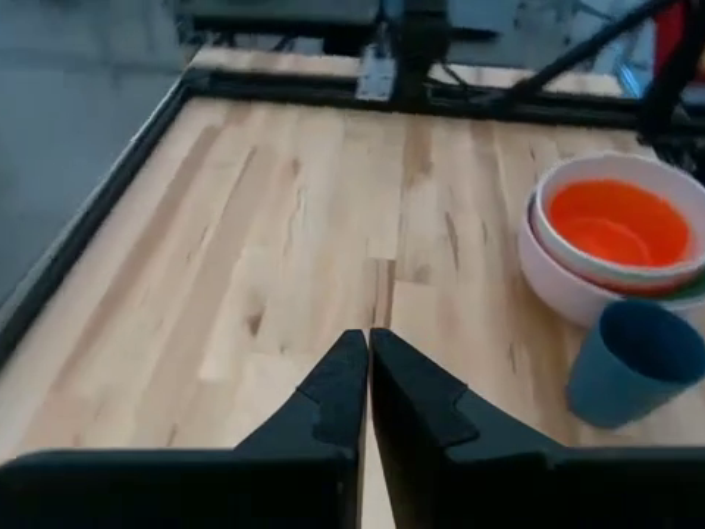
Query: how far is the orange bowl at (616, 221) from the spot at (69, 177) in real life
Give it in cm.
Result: The distance is about 229.0 cm.
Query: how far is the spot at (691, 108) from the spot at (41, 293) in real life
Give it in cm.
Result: The distance is about 93.5 cm.
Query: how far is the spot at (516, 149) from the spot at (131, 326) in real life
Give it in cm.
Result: The distance is about 56.6 cm.
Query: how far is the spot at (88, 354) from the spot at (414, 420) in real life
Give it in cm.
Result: The distance is about 46.7 cm.
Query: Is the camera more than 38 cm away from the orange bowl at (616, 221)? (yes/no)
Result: yes
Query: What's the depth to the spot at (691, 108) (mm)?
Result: I'd say 761 mm.
